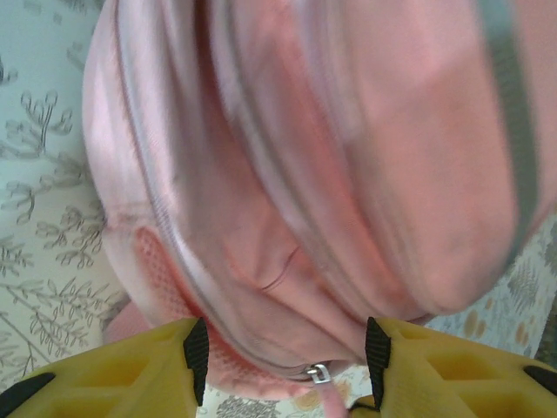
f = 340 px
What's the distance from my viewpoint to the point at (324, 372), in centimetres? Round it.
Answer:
17 centimetres, roughly.
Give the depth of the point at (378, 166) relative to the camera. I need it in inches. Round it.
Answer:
Around 5 inches.
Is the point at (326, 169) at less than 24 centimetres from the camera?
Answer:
yes
